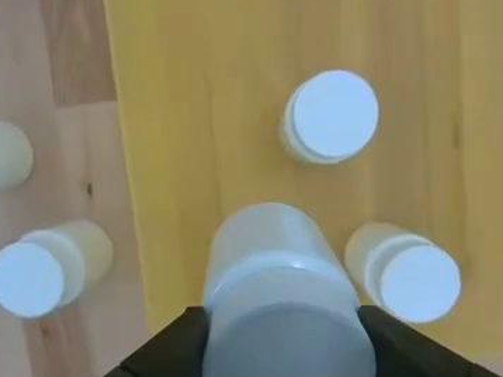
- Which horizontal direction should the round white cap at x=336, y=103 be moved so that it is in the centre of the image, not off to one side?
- Left.
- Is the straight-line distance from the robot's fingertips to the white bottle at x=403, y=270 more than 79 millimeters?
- Yes.
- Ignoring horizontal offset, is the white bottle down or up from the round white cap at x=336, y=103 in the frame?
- Down.
